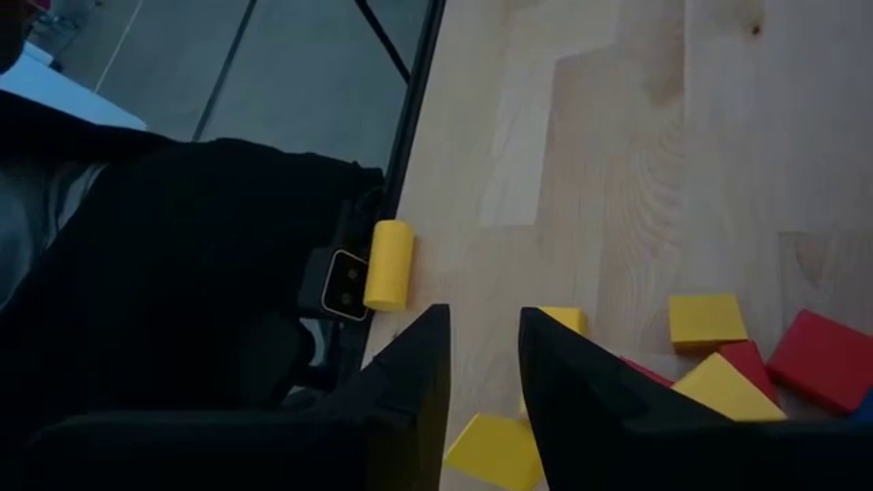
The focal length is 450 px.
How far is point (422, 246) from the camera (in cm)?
33.2
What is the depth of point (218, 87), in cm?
197.9
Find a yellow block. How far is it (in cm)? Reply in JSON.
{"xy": [714, 383], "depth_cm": 16.3}
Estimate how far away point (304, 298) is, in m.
0.299
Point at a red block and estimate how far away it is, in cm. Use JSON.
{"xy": [820, 363], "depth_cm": 17.4}
